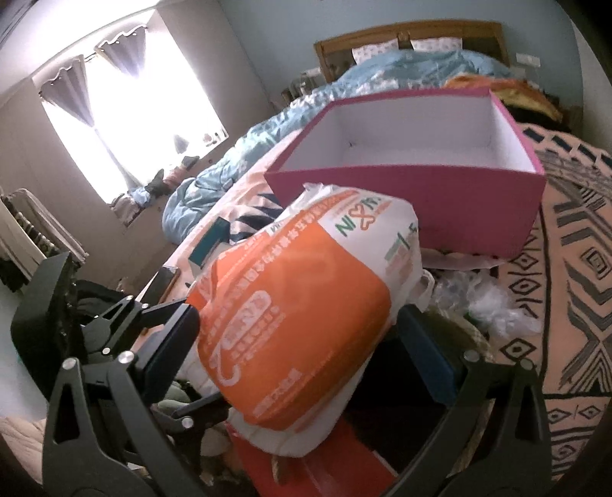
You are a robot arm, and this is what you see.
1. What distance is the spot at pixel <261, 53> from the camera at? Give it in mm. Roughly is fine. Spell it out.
two thousand eighty-seven millimetres
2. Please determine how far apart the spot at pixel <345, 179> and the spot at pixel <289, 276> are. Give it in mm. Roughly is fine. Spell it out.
one hundred fifty-one millimetres
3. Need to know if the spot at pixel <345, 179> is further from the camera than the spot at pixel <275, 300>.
yes
